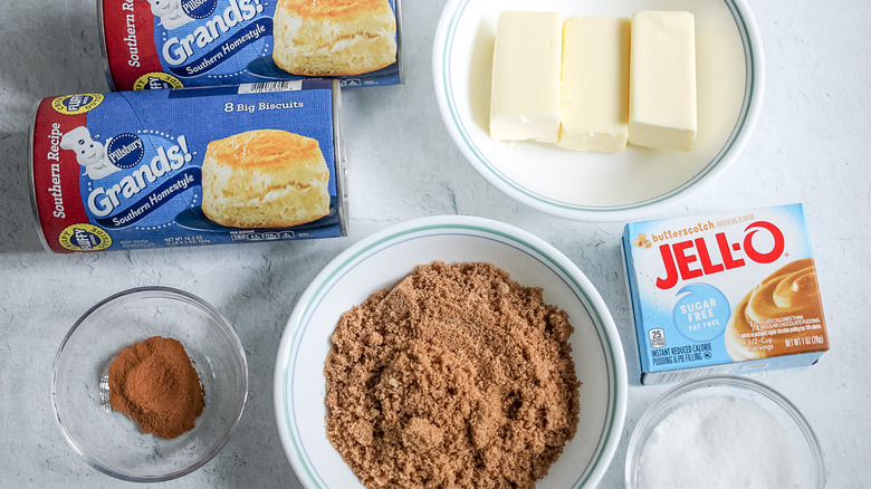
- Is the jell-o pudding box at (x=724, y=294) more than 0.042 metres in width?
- Yes
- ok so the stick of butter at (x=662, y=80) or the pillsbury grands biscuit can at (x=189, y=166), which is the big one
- The pillsbury grands biscuit can
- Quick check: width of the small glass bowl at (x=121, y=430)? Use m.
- 0.093 metres
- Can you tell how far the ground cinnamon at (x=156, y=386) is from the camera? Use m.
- 0.487 metres
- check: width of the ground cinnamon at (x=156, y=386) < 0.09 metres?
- Yes
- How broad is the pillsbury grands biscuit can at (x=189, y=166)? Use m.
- 0.071 metres
